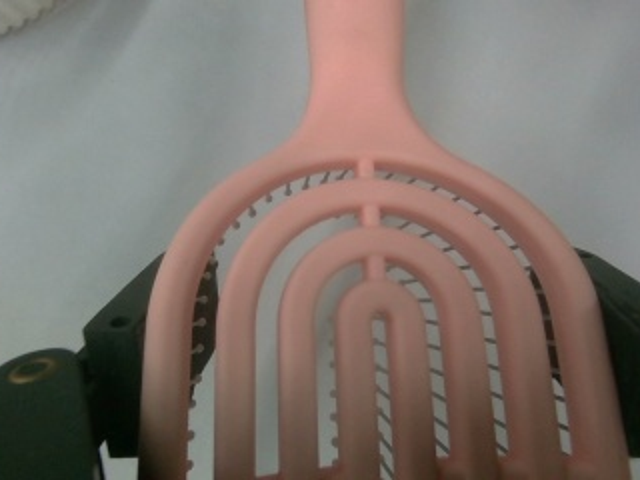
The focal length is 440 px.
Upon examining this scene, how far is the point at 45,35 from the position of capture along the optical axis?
189 mm

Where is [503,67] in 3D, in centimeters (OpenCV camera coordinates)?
(7.8, -7.3, 18.2)

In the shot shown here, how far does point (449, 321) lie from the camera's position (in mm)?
67

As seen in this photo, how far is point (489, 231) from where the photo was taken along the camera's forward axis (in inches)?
2.80

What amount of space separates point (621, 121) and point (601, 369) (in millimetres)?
157

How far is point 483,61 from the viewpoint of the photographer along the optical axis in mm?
182

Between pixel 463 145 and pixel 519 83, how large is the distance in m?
0.037

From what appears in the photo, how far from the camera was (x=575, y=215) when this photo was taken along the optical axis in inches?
6.80

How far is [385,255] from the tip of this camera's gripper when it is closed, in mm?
45

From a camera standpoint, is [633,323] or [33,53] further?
[33,53]

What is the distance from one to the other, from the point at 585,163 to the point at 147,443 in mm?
186

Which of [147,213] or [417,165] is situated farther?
[147,213]

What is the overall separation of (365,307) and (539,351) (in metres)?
0.027

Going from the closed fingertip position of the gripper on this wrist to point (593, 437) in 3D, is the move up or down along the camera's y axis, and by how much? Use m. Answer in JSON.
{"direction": "down", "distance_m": 0.021}

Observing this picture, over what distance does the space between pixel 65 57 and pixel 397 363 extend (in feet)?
0.650

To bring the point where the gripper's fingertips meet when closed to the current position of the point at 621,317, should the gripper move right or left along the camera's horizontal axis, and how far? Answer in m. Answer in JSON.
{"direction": "right", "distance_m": 0.033}

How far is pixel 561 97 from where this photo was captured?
179 millimetres

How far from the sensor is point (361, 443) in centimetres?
6.2

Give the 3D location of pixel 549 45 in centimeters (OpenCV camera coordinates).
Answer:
(9.8, -8.4, 18.3)

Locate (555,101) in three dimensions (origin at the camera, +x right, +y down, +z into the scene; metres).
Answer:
(0.099, -0.058, 0.179)

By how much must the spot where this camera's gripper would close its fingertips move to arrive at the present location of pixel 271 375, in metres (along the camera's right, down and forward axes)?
(-0.031, 0.044, 0.054)

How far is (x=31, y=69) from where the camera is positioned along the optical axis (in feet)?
0.614

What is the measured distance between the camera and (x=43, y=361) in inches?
2.64

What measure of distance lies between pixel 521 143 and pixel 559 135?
17 mm

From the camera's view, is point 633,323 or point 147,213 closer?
point 633,323
